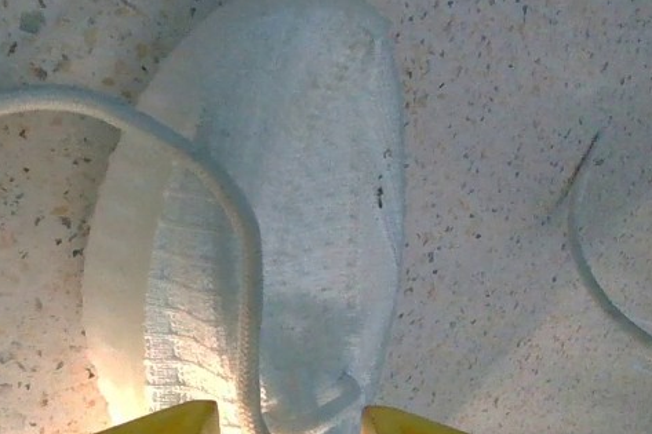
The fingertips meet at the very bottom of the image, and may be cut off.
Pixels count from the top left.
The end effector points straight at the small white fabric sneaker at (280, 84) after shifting 0.3 cm left and 5.0 cm up.
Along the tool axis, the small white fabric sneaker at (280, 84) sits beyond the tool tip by 4.9 cm.
